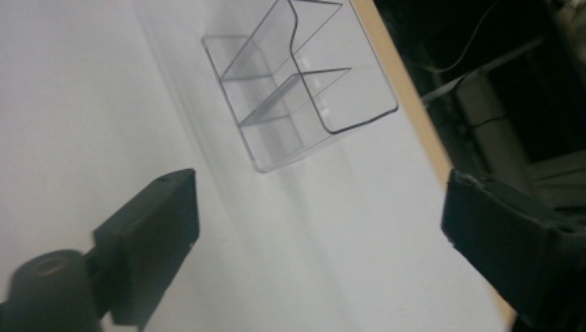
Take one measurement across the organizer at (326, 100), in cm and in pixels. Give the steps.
Physical size: about 11.5 cm
Edge pixels: (225, 97), (365, 37)
Size in pixels = sqrt((365 - 225)^2 + (97 - 37)^2) = 152 px
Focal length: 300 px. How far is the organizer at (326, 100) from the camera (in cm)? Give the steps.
Depth = focal length * physical size / size in pixels = 300 * 11.5 / 152 = 22.7 cm
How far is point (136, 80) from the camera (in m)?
0.206
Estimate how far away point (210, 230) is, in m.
0.206
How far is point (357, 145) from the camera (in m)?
0.322
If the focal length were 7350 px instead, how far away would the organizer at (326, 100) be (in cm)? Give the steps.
Depth = focal length * physical size / size in pixels = 7350 * 11.5 / 152 = 556.1 cm
